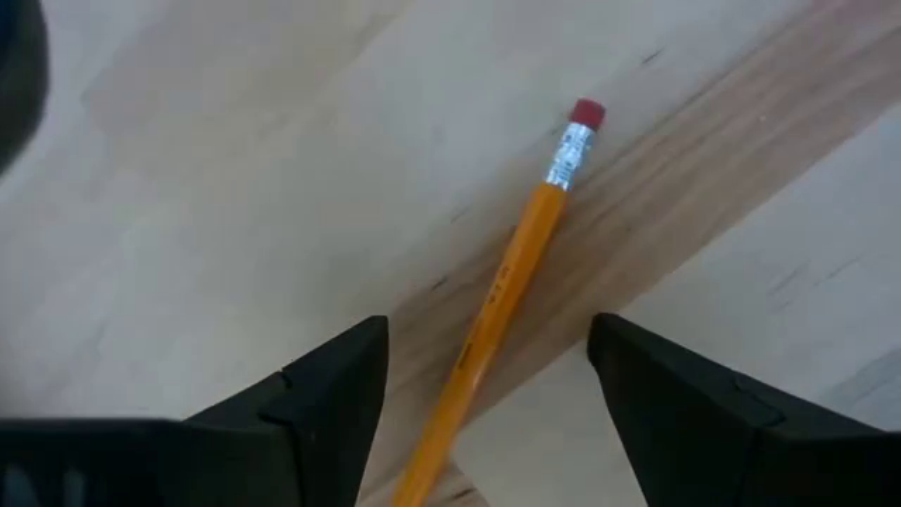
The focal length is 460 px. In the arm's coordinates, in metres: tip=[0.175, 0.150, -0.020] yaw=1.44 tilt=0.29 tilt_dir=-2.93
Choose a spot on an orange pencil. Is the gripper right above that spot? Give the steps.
Orange pencil: pixel (513, 276)
Going straight down, the gripper lands at: (495, 337)
Error right in the image ≈ 0.004 m
Error up in the image ≈ 0.016 m
Image right, in the arm's axes = (cos(yaw), sin(yaw)) = (cos(1.44), sin(1.44)) = (0.130, 0.991)
Image up, in the arm's axes = (-sin(yaw), cos(yaw)) = (-0.991, 0.130)
Move = error right × image right + error up × image up = 0.004 × (0.130, 0.991) + 0.016 × (-0.991, 0.130) = (-0.015, 0.006) m
New position = tip + move = (0.175, 0.150) + (-0.015, 0.006) = (0.160, 0.156) m
Length of the move = √((-0.015)² + 0.006²) = 0.016 m
Lined up (within 0.02 m)? 0.016 < 0.02, so yes
